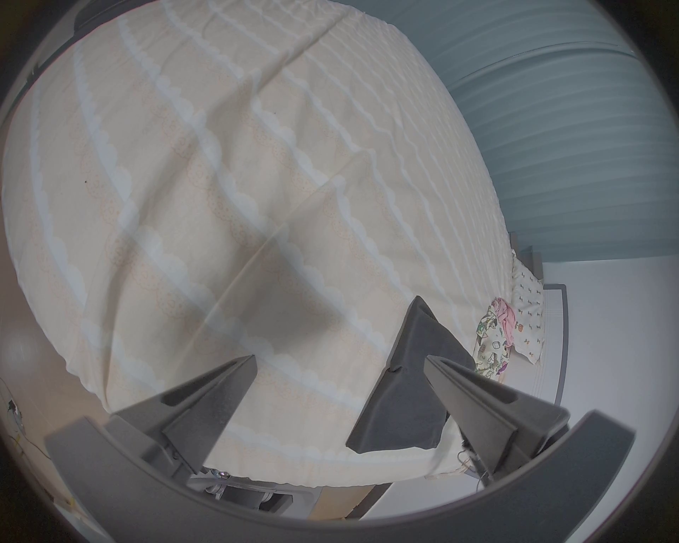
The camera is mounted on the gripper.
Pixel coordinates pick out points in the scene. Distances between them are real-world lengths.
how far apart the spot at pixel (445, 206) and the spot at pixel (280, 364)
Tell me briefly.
Somewhere around 40cm.
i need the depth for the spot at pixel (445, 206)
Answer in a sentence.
It's roughly 34cm from the lens.
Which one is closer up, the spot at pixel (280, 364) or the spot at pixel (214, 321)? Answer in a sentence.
The spot at pixel (214, 321) is closer.
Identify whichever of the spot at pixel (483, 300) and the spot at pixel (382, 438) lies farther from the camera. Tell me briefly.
the spot at pixel (483, 300)
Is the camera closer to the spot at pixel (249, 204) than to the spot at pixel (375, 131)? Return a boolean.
True
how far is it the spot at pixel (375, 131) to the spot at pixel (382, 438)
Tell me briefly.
Straight line: 44cm.
